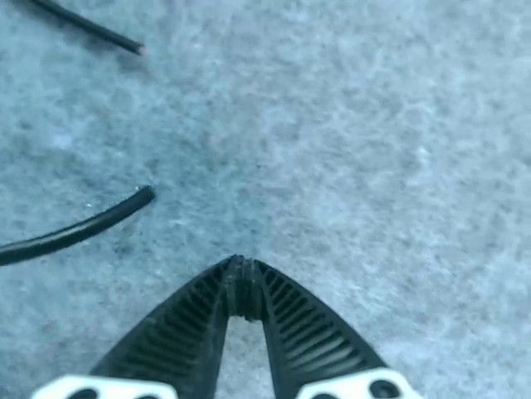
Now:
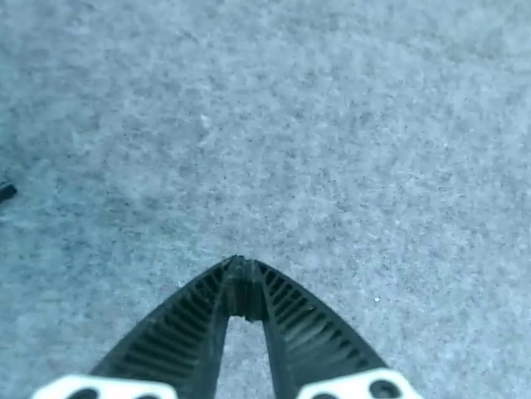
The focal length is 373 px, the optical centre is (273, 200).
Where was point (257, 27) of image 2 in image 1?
[507, 38]
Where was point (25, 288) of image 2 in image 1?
hidden
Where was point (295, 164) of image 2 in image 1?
[509, 219]
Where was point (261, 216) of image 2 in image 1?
[451, 272]
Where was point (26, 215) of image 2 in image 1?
[205, 224]
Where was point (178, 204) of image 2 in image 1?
[362, 241]
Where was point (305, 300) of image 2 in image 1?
on the gripper
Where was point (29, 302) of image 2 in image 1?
hidden
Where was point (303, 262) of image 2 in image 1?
[484, 333]
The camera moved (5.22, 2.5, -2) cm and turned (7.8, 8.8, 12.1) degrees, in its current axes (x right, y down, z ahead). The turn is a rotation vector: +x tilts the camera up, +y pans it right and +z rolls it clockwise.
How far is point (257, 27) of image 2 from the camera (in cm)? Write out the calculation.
In image 1: (507, 38)
Lens distortion: small
Corrected for the turn = (507, 38) rotated by (-7.8, -8.8, -12.1) degrees = (396, 70)
Parallax in x = 396 - 257 = 139 px
Pixels from centre = 396 - 273 = 123 px
Depth = (focal length × move right - pixels from centre × move ahead) / parallax = (373 × 5.22 - 123 × (-2)) / 139 = (1947.06 - (-246)) / 139 = 2193.06 / 139 = 15.8 cm
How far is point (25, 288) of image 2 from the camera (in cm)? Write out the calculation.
In image 1: hidden, so can't triangulate
Depth by eye ≈ 13.4 cm
